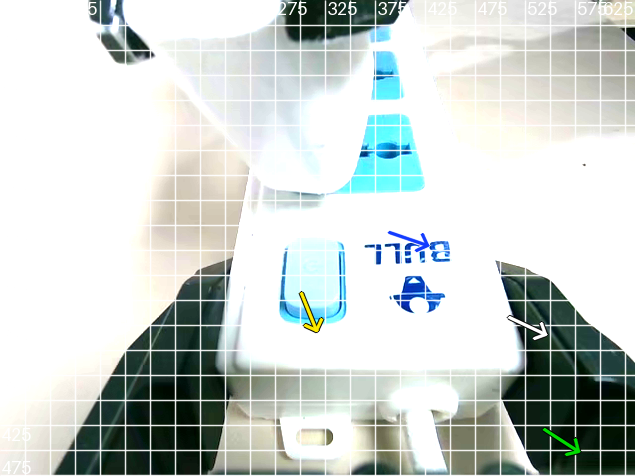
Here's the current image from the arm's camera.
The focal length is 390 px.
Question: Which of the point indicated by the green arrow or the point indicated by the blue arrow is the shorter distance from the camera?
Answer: The point indicated by the green arrow

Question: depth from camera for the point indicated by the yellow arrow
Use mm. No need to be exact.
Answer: About 73 millimeters

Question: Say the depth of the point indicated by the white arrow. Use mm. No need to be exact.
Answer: About 66 millimeters

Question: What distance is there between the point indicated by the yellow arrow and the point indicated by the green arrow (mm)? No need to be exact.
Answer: About 47 millimeters

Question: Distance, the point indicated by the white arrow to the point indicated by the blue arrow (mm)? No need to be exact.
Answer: About 28 millimeters

